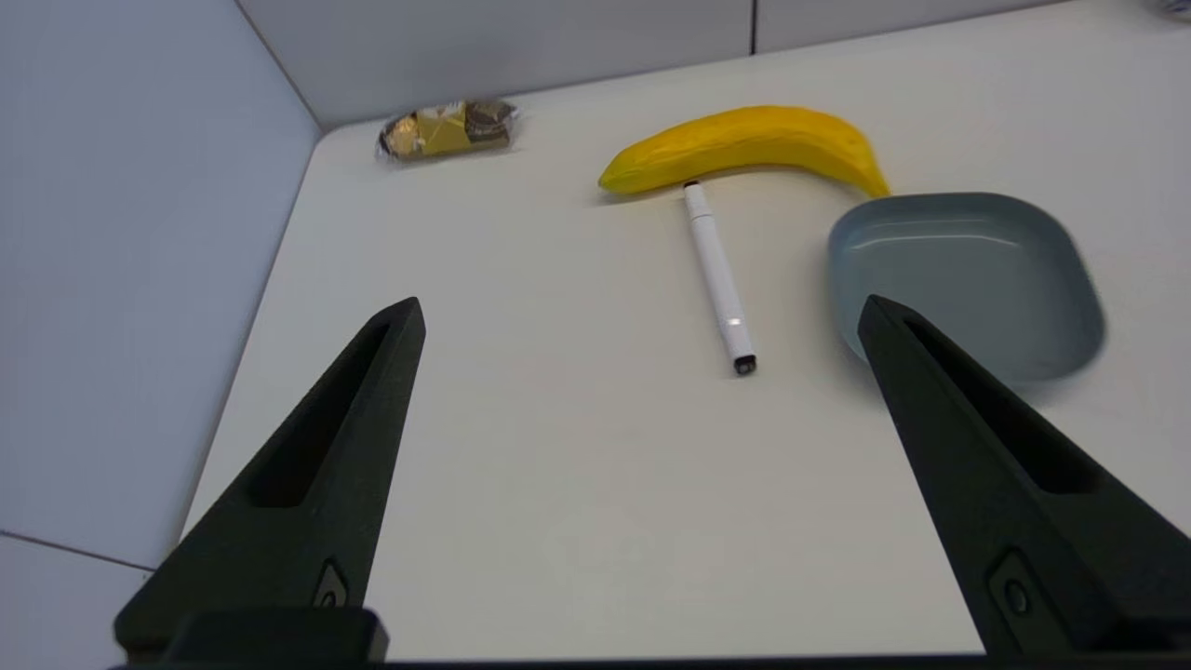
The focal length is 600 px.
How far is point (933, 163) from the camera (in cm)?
42.2
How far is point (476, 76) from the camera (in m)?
0.540
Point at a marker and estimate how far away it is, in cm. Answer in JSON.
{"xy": [717, 273], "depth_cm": 39.2}
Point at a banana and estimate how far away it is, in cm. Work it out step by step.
Pixel: (750, 136)
Endpoints: (625, 149), (872, 152)
Apparent span = √((872 - 625)² + (152 - 149)²) = 247 px
True span ≈ 17.0 cm
Depth = focal length × true span / apparent span = 600 × 17.0 / 247 = 41.3 cm
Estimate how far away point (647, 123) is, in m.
0.499
